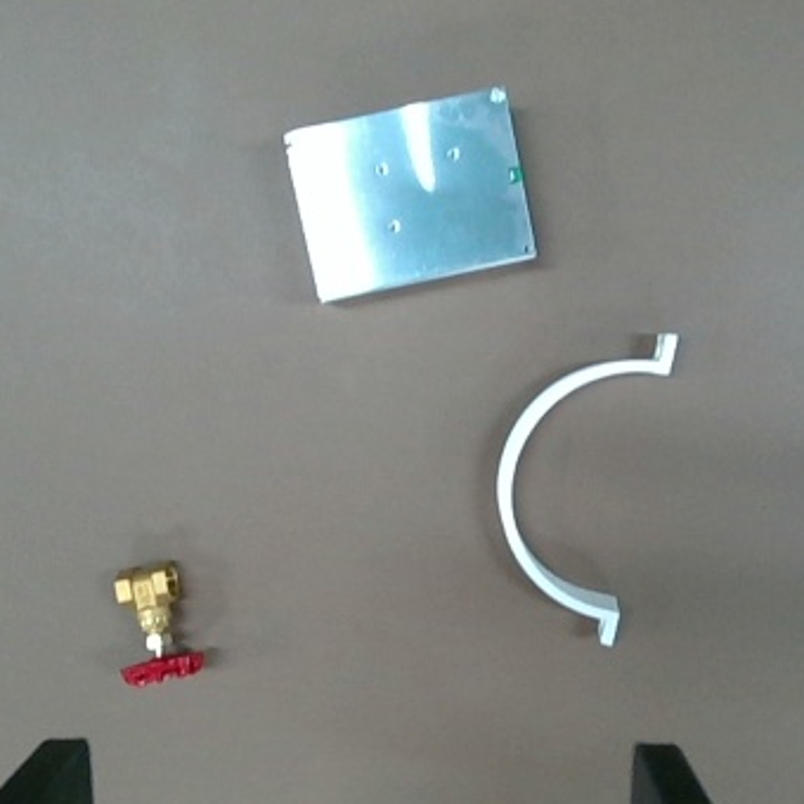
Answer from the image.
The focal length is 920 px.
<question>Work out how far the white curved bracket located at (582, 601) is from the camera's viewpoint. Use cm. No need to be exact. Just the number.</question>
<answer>58</answer>
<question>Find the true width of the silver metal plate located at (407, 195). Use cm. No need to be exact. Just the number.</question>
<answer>13</answer>
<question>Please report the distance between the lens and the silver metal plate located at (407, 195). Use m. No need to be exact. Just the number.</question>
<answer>0.53</answer>
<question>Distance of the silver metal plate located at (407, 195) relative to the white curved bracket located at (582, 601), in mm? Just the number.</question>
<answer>272</answer>
